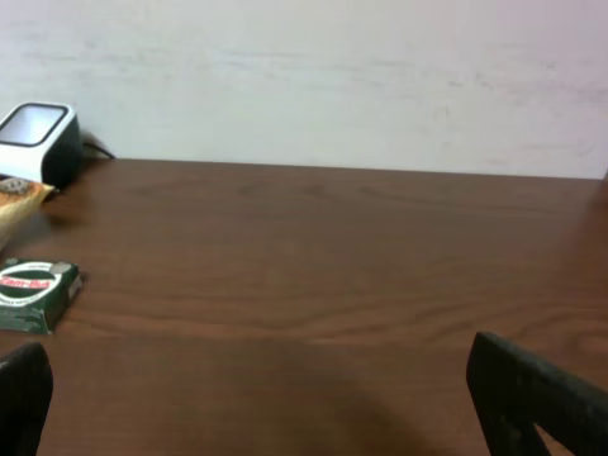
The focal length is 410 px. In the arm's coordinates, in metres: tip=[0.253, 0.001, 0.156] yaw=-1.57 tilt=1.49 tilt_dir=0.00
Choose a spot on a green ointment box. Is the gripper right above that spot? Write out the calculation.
Green ointment box: pixel (23, 298)
Spot straight below the gripper: below the image
Error right in the image ≈ -0.171 m
Error up in the image ≈ 0.182 m
Image right, in the arm's axes = (cos(yaw), sin(yaw)) = (cos(-1.57), sin(-1.57)) = (0.001, -1.000)
Image up, in the arm's axes = (-sin(yaw), cos(yaw)) = (1.000, 0.001)
Move = error right × image right + error up × image up = -0.171 × (0.001, -1.000) + 0.182 × (1.000, 0.001) = (0.182, 0.171) m
New position = tip + move = (0.253, 0.001) + (0.182, 0.171) = (0.435, 0.172) m
Length of the move = √(0.182² + 0.171²) = 0.250 m
Lined up (within 0.02 m)? 0.250 ≥ 0.02, so no
